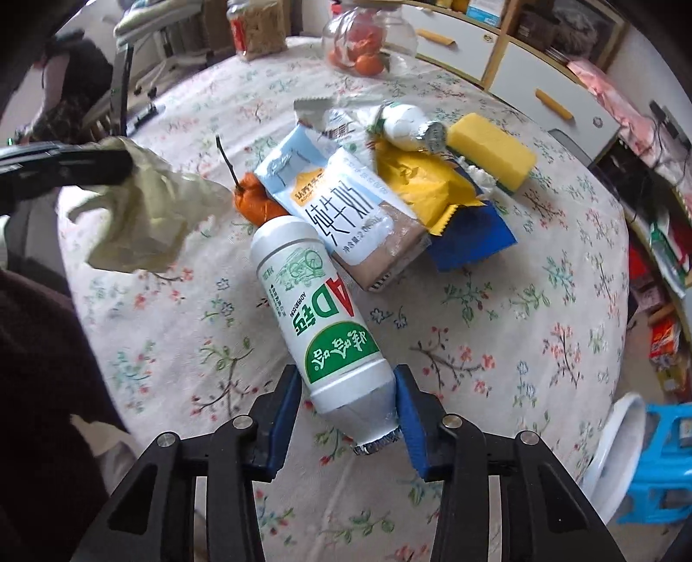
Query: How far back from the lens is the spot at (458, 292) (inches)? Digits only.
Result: 6.8
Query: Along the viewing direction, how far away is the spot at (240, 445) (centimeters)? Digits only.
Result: 6.6
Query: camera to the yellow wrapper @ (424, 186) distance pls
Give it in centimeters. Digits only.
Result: 15.8
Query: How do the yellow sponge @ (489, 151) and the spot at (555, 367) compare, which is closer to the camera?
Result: spot at (555, 367)
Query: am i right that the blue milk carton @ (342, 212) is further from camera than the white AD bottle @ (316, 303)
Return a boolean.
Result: True
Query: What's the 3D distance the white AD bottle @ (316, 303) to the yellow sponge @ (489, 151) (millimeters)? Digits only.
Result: 213
